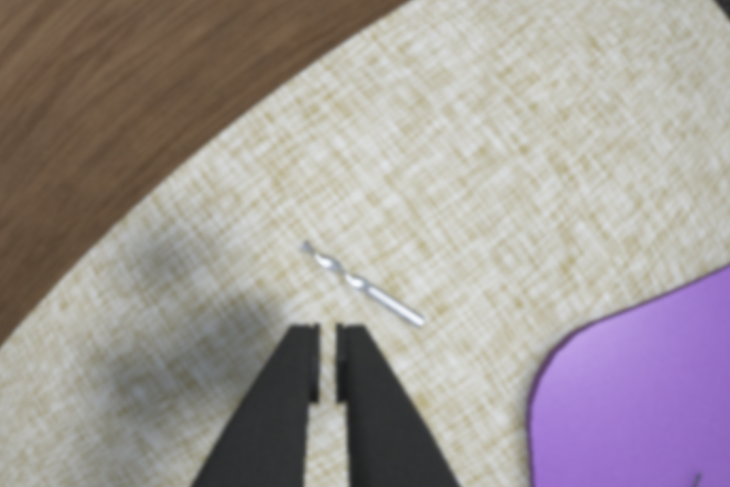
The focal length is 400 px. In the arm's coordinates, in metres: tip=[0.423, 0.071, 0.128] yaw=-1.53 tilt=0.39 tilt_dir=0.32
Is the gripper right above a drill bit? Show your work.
Drill bit: at (366, 287)
Spot straight below the gripper: (347, 312)
Gap right in the image ≈ 0.010 m
Gap up in the image ≈ 0.013 m
Image right, in the arm's axes = (cos(yaw), sin(yaw)) = (cos(-1.53), sin(-1.53)) = (0.041, -0.999)
Image up, in the arm's axes = (-sin(yaw), cos(yaw)) = (0.999, 0.041)
Move = gap right × image right + gap up × image up = 0.010 × (0.041, -0.999) + 0.013 × (0.999, 0.041) = (0.013, -0.009) m
Target = tip + move = (0.423, 0.071) + (0.013, -0.009) = (0.436, 0.062) m
Length of the move = √(0.013² + (-0.009)²) = 0.016 m
Lined up (within 0.02 m)? 0.016 < 0.02, so yes
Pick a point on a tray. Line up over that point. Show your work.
Tray: at (652, 438)
Spot straight below the gripper: (347, 312)
Gap right in the image ≈ 0.191 m
Gap up in the image ≈ -0.086 m
Image right, in the arm's axes = (cos(yaw), sin(yaw)) = (cos(-1.53), sin(-1.53)) = (0.041, -0.999)
Image up, in the arm's axes = (-sin(yaw), cos(yaw)) = (0.999, 0.041)
Move = gap right × image right + gap up × image up = 0.191 × (0.041, -0.999) + (-0.086) × (0.999, 0.041) = (-0.078, -0.194) m
Target = tip + move = (0.423, 0.071) + (-0.078, -0.194) = (0.345, -0.123) m
Length of the move = √((-0.078)² + (-0.194)²) = 0.209 m
Lined up before the move (within 0.02 m)? 0.209 ≥ 0.02, so no
